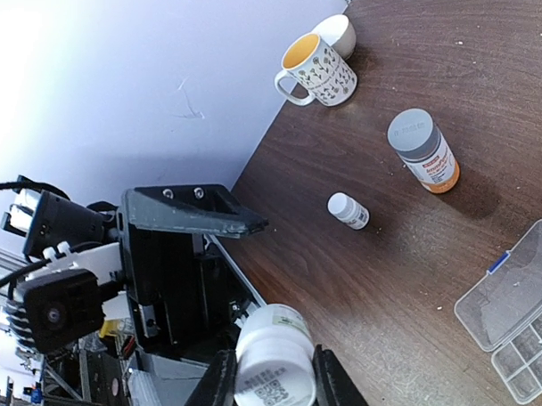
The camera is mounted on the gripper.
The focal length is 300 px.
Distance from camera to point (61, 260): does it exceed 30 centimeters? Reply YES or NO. NO
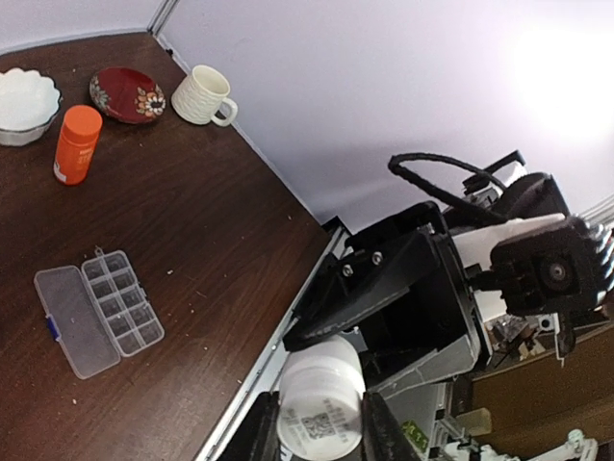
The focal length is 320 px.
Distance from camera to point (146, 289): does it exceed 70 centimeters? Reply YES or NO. NO
